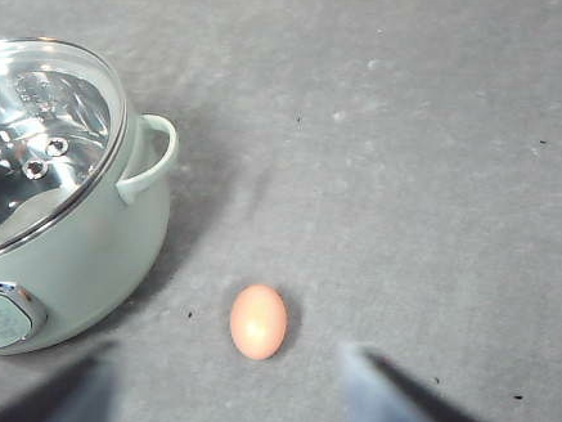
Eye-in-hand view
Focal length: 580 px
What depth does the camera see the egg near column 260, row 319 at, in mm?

415 millimetres.

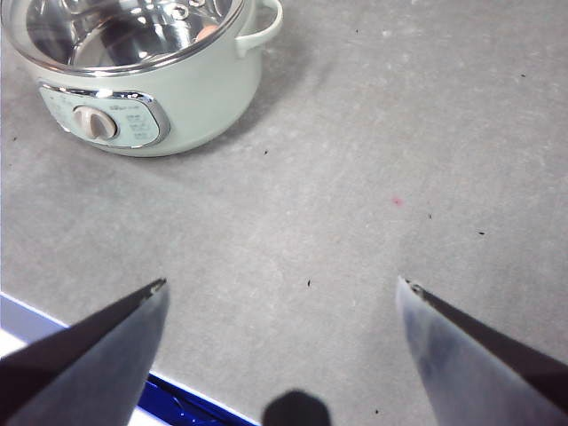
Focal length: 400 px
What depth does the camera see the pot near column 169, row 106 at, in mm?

373 millimetres.

